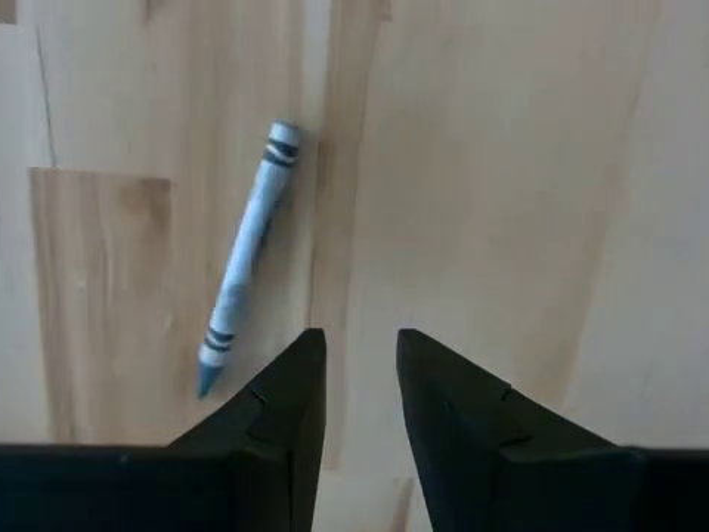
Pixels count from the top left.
The z-distance from the camera to the surface at 281,244 is 14.8cm.
The z-distance from the camera to the pale blue-grey crayon at pixel 244,259 is 14.7cm.
The z-distance from the camera to the surface at 254,312 is 15.4cm.
The z-distance from the camera to the surface at 175,53 is 13.3cm.
The z-distance from the camera to the surface at 455,203 is 14.5cm.
The z-distance from the camera to the surface at 684,365 is 16.1cm.
Measured from the camera, the surface at 231,249 is 14.8cm away.
The Euclidean distance from the surface at 584,31 to the surface at 455,203 measures 5.6cm.
